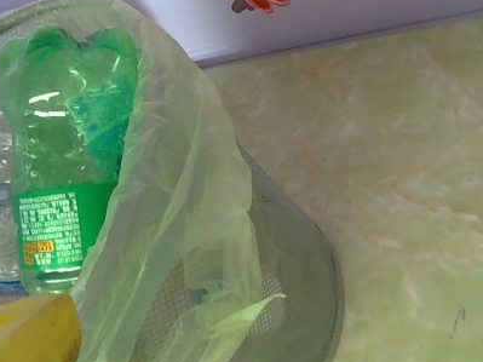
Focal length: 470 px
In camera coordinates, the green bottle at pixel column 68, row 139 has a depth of 20 centimetres.
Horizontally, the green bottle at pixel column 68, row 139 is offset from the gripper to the left.
